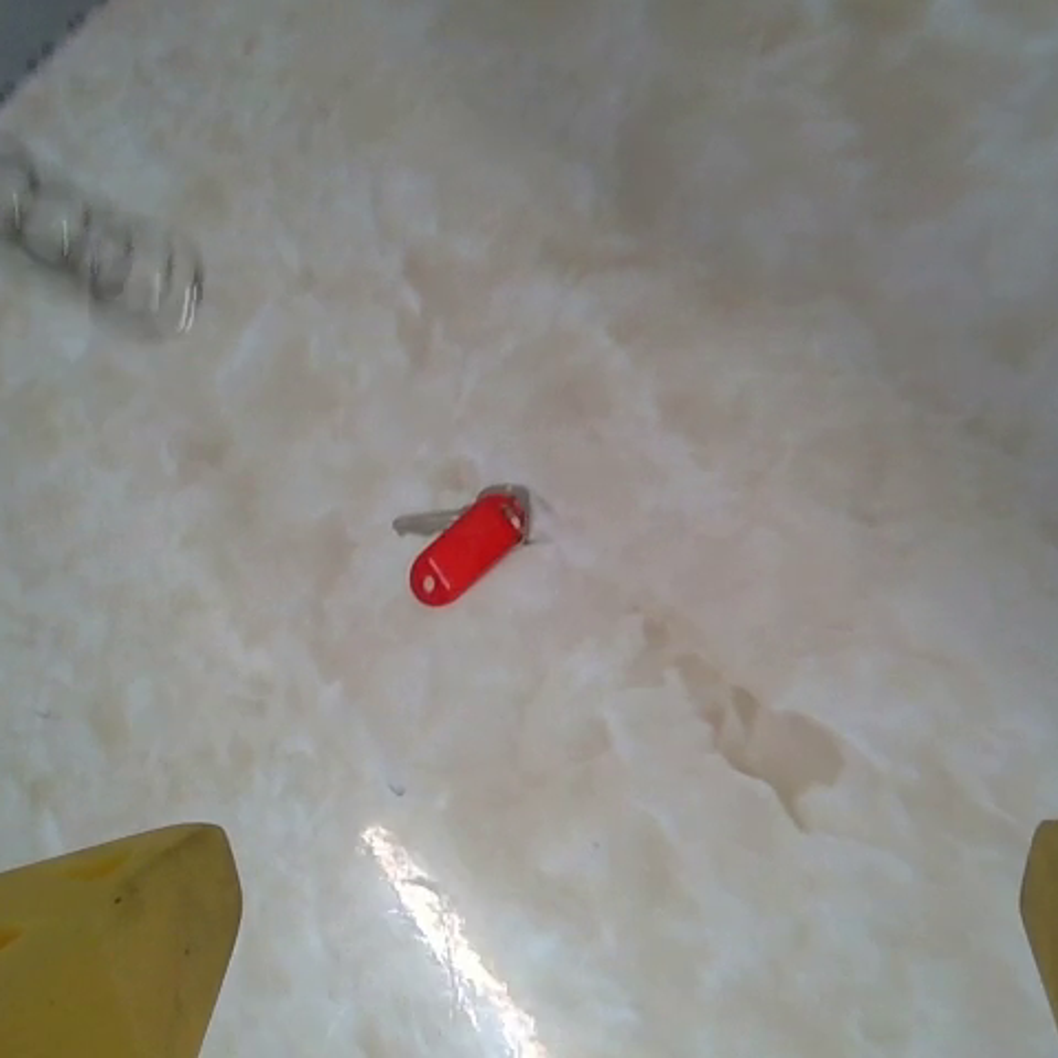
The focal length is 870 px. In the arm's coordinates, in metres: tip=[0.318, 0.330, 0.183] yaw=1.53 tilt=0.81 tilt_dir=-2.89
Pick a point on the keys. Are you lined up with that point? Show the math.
Keys: pixel (466, 545)
Spot straight below the gripper: (801, 833)
Offset right in the picture ≈ -0.108 m
Offset up in the picture ≈ 0.096 m
Picture right, in the arm's axes = (cos(yaw), sin(yaw)) = (cos(1.53), sin(1.53)) = (0.041, 0.999)
Picture up, in the arm's axes = (-sin(yaw), cos(yaw)) = (-0.999, 0.041)
Move = offset right × picture right + offset up × picture up = -0.108 × (0.041, 0.999) + 0.096 × (-0.999, 0.041) = (-0.100, -0.104) m
Target = tip + move = (0.318, 0.330) + (-0.100, -0.104) = (0.218, 0.226) m
Distance to move = √((-0.100)² + (-0.104)²) = 0.144 m
Lined up (within 0.02 m)? 0.144 ≥ 0.02, so no
